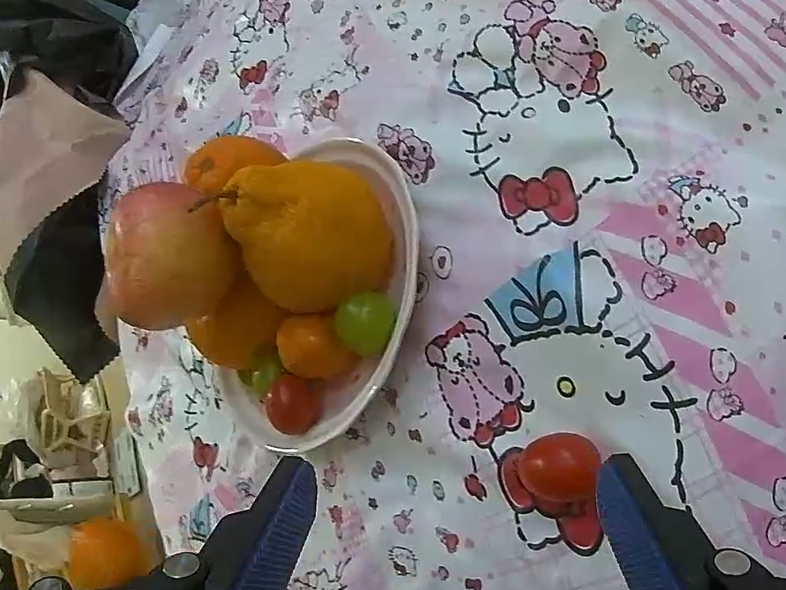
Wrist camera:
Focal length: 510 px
<question>The red tomato near (560, 463) width in inches?</question>
<answer>1.3 inches</answer>
<question>Which is farther from the spot the photo was taken from, the white shallow plate near (395, 196) or the red tomato near (560, 463)?</question>
<answer>The white shallow plate, by depth.</answer>
